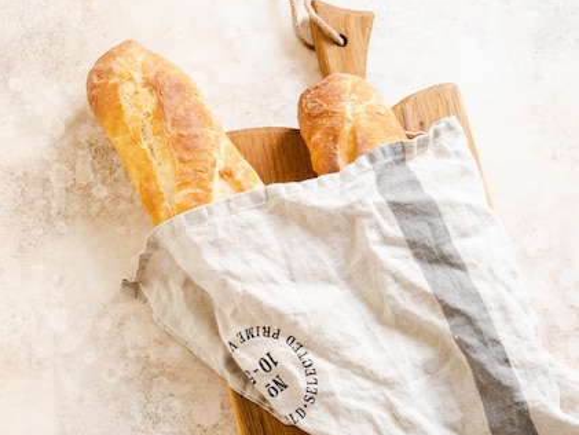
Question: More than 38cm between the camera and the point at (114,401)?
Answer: Yes.

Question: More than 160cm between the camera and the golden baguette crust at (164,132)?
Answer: No.

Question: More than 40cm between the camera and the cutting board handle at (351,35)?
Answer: Yes.

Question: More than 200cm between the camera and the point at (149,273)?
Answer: No.

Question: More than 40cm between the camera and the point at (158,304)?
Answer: Yes.

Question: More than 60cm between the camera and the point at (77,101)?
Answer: Yes.

